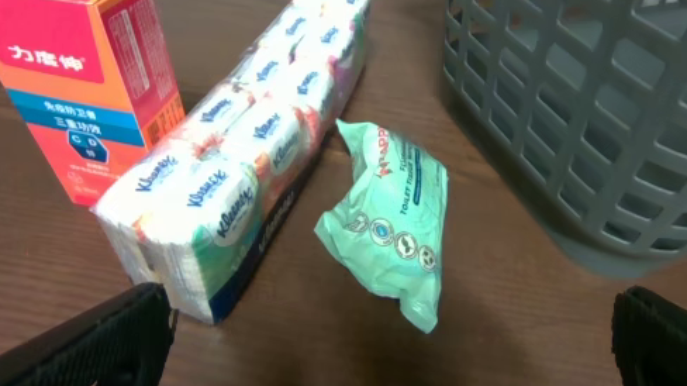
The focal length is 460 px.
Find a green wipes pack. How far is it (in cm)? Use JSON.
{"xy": [389, 219], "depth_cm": 23.3}
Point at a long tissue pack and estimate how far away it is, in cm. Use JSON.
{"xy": [242, 176], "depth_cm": 22.4}
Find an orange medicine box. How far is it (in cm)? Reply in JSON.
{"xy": [65, 62], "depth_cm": 20.5}
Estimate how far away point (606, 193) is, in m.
0.228
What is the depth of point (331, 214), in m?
0.235
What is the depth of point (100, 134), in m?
0.236
